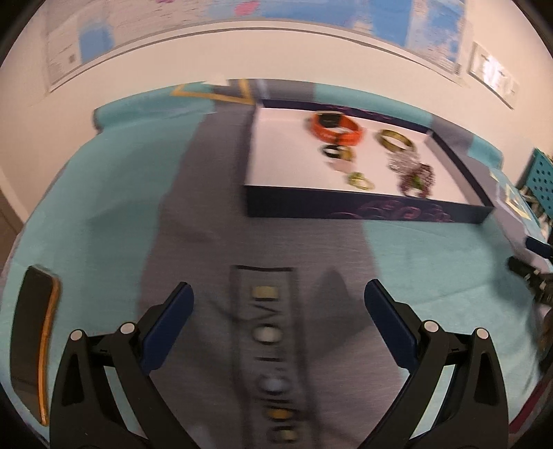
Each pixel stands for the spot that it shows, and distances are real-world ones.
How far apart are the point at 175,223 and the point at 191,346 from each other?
9.3cm

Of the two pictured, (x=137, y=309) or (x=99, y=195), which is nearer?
(x=137, y=309)

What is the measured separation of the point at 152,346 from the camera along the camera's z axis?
60 mm

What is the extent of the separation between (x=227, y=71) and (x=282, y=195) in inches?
11.17

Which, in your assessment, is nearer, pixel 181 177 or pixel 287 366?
pixel 287 366

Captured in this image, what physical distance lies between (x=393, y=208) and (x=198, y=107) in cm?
32.9

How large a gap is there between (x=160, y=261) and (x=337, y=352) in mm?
129

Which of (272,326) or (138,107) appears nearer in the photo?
(272,326)

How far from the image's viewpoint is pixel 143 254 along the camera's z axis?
132mm

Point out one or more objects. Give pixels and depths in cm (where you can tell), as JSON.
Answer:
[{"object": "gold bangle", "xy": [394, 140]}, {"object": "orange bangle", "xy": [334, 129]}, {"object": "dark tray", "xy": [363, 207], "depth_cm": 15.5}]

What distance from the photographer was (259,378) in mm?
91

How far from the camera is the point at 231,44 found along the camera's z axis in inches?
9.61

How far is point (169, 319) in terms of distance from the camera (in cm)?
7.9

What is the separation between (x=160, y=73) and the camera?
10.35 inches

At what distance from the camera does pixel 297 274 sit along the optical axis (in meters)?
0.14

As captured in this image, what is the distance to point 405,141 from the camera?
0.879 ft

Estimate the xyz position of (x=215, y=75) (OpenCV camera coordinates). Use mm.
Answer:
(-105, -248, 284)

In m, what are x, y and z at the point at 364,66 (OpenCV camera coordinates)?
(0.150, -0.269, 0.270)
